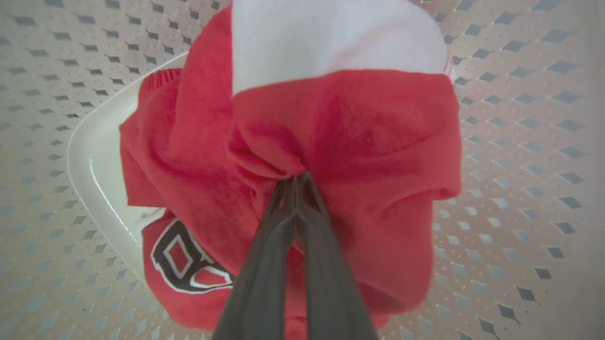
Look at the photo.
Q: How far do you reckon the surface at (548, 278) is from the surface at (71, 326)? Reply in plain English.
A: Just about 26 cm.
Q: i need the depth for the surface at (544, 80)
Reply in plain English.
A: I'd say 10 cm.
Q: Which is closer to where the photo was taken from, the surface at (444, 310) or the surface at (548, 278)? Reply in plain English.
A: The surface at (548, 278) is closer to the camera.
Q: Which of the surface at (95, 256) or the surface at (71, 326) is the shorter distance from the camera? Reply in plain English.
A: The surface at (71, 326) is the nearer one.
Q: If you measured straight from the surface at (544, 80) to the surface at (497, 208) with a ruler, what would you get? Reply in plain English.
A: Roughly 8 cm.
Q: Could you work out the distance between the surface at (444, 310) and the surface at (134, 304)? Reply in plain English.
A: Just about 21 cm.
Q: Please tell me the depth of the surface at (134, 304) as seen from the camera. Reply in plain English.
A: Roughly 16 cm from the viewpoint.
